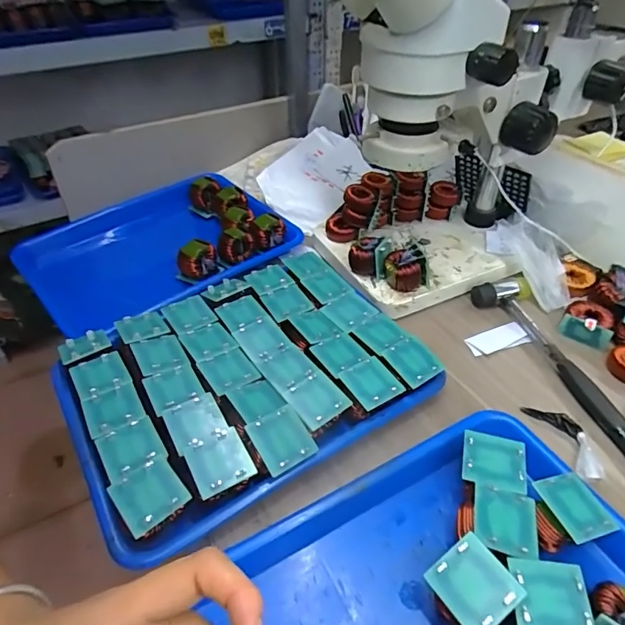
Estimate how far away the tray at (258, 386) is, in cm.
45.0
